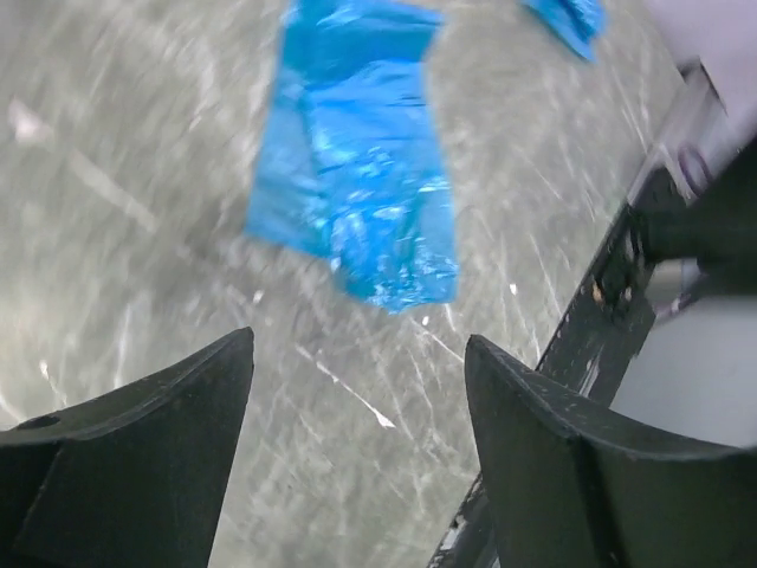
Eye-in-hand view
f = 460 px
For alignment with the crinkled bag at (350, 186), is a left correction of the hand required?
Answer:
yes
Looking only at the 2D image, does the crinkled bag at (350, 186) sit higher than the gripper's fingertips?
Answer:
yes
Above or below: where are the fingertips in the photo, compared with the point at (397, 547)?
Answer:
above
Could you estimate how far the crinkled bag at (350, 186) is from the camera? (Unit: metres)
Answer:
0.354m
